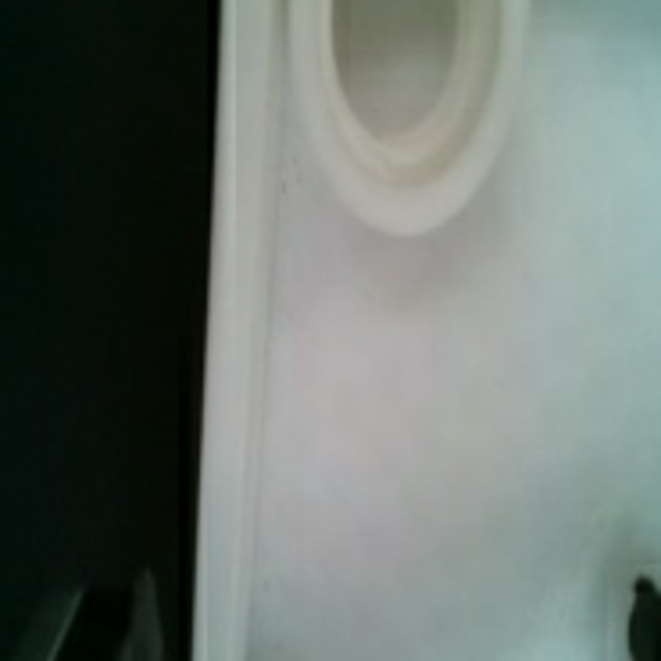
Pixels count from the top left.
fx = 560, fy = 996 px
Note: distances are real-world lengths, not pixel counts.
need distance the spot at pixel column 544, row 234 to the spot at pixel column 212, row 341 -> 6.3 cm.
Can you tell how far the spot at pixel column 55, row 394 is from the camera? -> 11.9 cm.
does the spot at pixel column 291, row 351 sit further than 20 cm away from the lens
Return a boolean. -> False
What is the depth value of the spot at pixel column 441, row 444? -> 11.5 cm.
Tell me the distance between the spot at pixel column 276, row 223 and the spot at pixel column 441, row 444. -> 4.2 cm.
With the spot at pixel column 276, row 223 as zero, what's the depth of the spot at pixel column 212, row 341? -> -2.1 cm.
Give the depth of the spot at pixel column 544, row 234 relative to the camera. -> 10.7 cm.
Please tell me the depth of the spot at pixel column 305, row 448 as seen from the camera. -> 11.7 cm.
